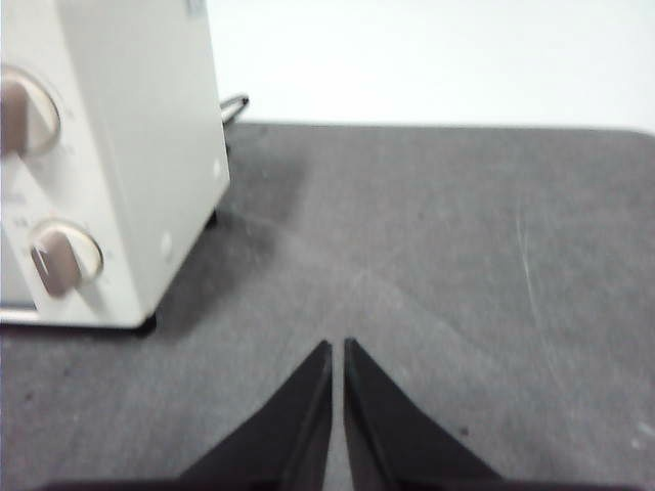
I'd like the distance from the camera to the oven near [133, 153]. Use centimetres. approximately 24.9 centimetres
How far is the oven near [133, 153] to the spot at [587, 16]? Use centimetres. approximately 61.7 centimetres
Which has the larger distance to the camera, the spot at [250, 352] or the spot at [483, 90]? the spot at [483, 90]
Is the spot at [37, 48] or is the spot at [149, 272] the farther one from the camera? the spot at [149, 272]
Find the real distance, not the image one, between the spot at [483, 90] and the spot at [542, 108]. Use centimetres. approximately 9.3 centimetres
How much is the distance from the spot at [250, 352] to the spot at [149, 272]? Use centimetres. approximately 7.9 centimetres
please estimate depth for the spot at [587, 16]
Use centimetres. approximately 60.5 centimetres
